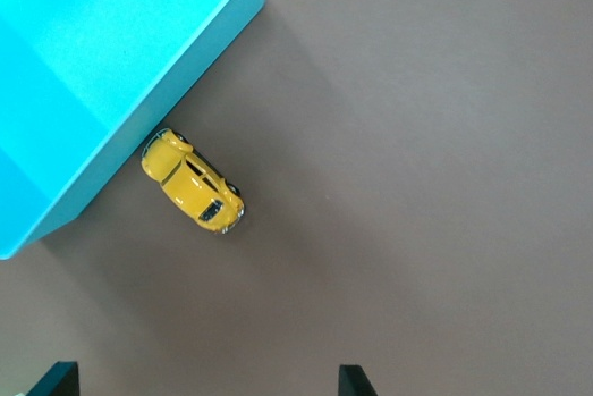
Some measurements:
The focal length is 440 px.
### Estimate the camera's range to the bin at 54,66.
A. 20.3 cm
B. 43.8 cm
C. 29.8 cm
B.

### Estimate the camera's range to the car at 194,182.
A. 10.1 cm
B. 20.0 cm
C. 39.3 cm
C.

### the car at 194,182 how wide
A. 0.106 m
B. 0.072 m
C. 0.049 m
C.

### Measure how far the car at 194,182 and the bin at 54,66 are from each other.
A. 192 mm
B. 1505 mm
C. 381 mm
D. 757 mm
A.

